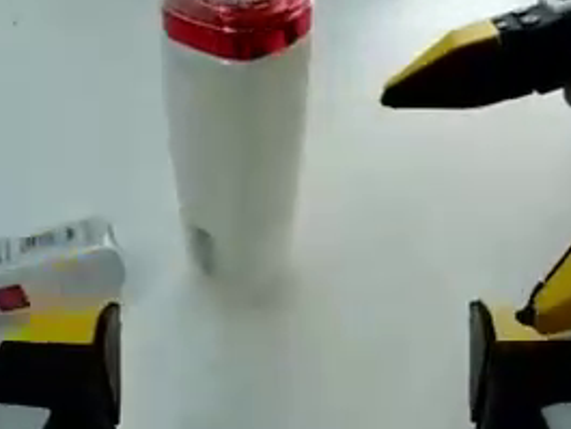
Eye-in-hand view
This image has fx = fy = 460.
> What is the distance between the camera and pixel (279, 367), in cm? Digits only.
18.2
> Can you tell me whether pixel (468, 119) or pixel (3, 287) is closer to the camera?
pixel (3, 287)
> Work out which of pixel (151, 335) and pixel (244, 87) is closer to the camera.
pixel (244, 87)
